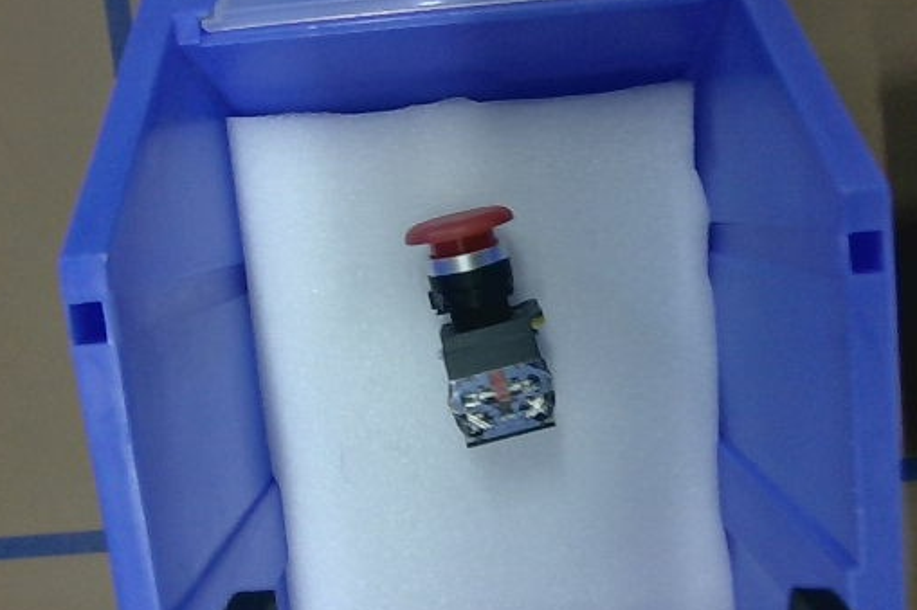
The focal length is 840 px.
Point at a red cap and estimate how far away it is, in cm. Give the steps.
Pixel: (456, 233)
Edge pixels: (408, 244), (501, 223)
Apparent size = √((501 - 408)² + (244 - 223)²) = 95 px
Physical size ≈ 3.2 cm
Distance = focal length × physical size / apparent size = 840 × 3.2 / 95 = 28.3 cm
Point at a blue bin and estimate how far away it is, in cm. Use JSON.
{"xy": [797, 191], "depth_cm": 22.5}
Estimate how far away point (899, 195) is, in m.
0.336
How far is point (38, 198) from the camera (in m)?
0.336
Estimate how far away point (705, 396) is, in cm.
31.5
